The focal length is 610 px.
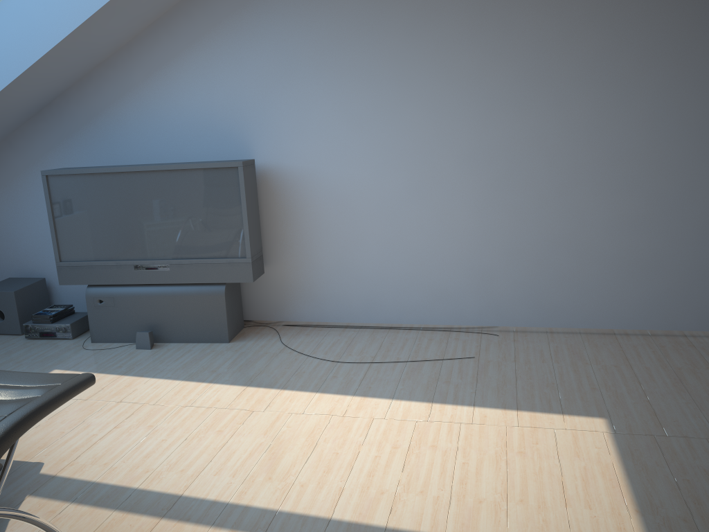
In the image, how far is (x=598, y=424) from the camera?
337 cm

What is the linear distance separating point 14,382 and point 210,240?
238cm

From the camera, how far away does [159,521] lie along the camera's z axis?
2.72m

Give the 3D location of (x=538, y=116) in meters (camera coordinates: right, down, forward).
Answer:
(1.34, -1.10, 4.49)

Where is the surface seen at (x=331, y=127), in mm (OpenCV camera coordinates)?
(-184, -1100, 4866)

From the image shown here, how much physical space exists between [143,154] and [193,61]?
2.98 ft

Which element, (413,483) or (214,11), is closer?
(413,483)

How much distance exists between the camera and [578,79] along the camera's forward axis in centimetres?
438

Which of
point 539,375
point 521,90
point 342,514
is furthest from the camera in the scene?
point 521,90

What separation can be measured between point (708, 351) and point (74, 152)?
5339mm

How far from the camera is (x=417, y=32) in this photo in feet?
14.9

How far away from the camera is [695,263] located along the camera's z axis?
14.7 feet

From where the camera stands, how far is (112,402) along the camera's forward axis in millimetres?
3986

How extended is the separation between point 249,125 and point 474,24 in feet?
6.29

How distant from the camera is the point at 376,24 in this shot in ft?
15.1

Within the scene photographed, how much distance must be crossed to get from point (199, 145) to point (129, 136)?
662 mm

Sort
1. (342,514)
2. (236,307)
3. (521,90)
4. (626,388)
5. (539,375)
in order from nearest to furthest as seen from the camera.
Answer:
(342,514) → (626,388) → (539,375) → (521,90) → (236,307)

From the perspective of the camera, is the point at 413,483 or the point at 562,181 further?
the point at 562,181

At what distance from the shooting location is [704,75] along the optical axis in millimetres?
4190

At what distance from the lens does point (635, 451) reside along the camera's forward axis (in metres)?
3.08

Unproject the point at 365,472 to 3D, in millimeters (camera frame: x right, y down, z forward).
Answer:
(53, 1015, 3025)

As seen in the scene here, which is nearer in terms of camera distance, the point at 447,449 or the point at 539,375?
the point at 447,449

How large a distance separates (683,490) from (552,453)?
0.59 metres
